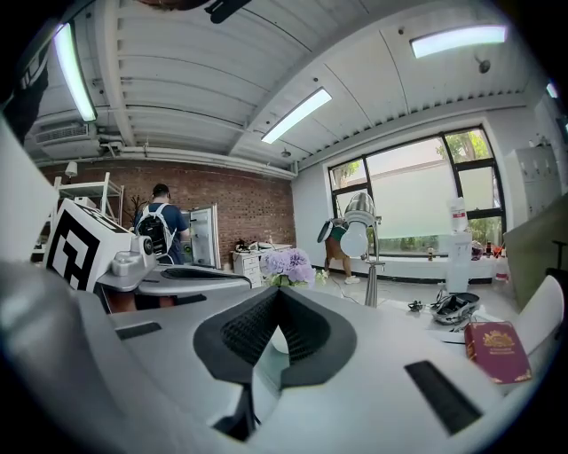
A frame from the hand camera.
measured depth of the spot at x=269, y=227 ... 326.1cm
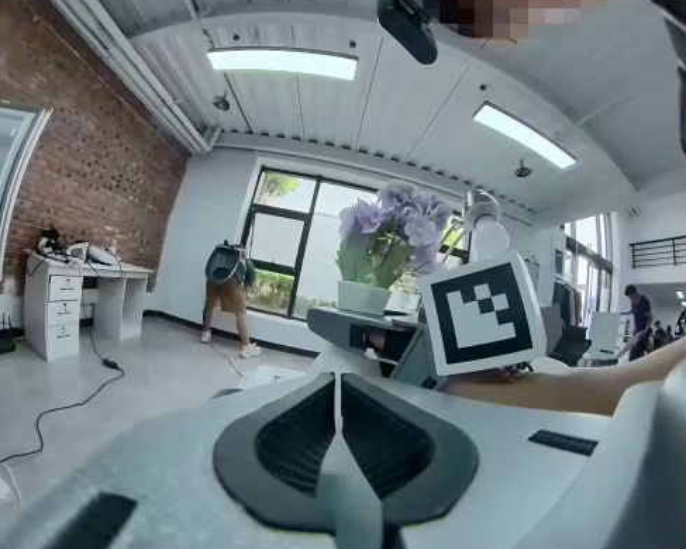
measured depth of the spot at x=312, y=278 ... 302.2cm
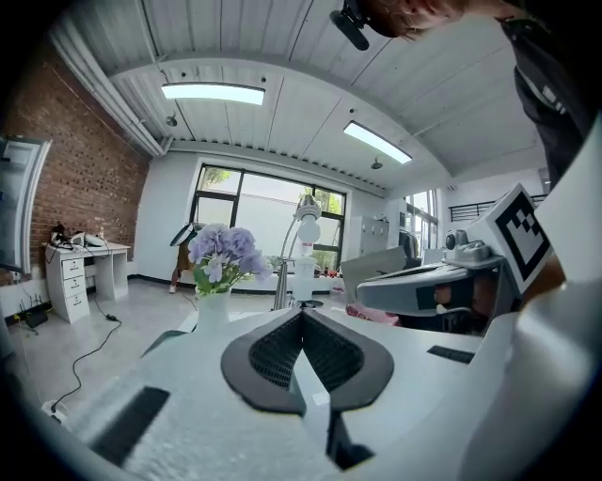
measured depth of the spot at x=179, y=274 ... 202.3cm
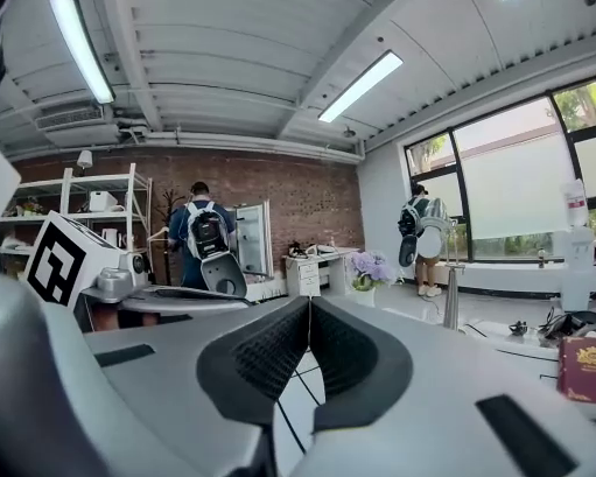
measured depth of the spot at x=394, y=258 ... 306.0cm
